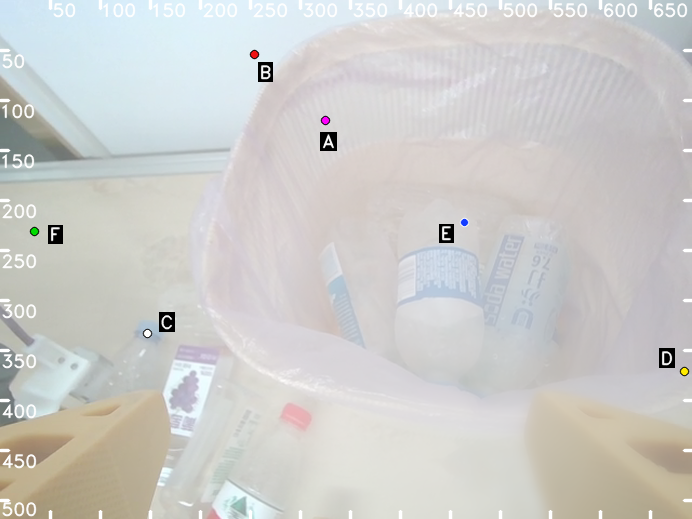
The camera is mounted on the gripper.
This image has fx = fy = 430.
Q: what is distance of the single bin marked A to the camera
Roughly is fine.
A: 32 centimetres
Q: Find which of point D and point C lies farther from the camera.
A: point C
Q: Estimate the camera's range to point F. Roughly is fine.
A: 67 centimetres
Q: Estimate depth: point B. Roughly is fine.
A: 59 centimetres
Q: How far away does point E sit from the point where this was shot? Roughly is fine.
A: 33 centimetres
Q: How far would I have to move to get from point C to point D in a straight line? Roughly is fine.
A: 51 centimetres
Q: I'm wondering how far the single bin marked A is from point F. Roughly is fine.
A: 60 centimetres
